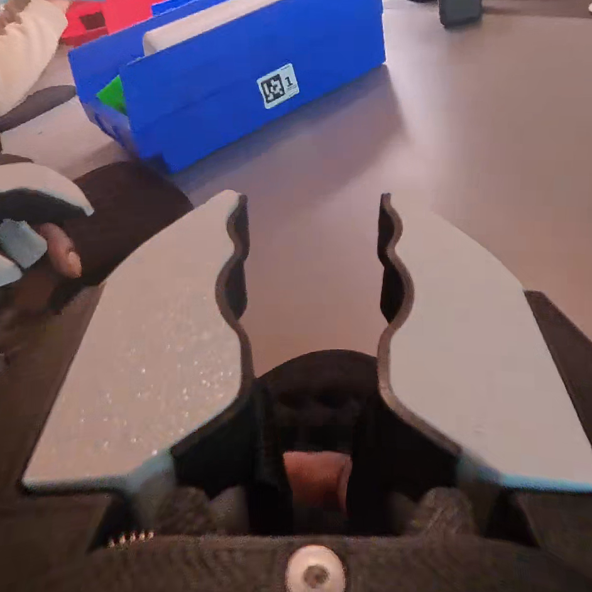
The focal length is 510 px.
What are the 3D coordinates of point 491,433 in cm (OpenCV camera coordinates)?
(2.7, 1.8, 7.0)

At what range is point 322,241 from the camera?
31.1cm

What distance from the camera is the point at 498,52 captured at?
452 mm

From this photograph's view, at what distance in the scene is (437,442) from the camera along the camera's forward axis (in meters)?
0.069

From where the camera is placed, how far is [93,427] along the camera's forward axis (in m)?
0.072

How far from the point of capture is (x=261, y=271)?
306 mm

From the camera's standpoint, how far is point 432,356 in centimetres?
8.1

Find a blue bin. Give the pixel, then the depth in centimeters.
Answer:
[208, 78], 41.9 centimeters

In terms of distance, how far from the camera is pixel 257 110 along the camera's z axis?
46.3 cm

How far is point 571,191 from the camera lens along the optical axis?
0.274 m

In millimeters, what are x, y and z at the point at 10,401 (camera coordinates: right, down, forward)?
(-40, 14, 76)
